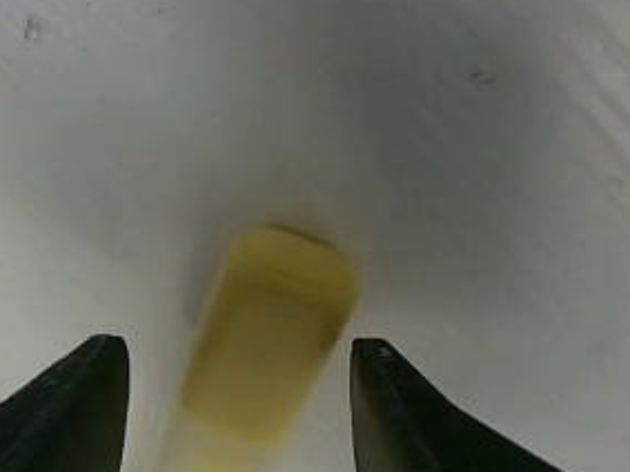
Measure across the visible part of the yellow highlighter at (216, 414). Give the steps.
Real size ≈ 2.1 cm
Endpoints: (178, 396), (281, 444)
Apparent size = √((281 - 178)² + (444 - 396)²) = 114 px
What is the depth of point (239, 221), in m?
0.156
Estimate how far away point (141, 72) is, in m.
0.143
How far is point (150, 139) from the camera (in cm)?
14.9
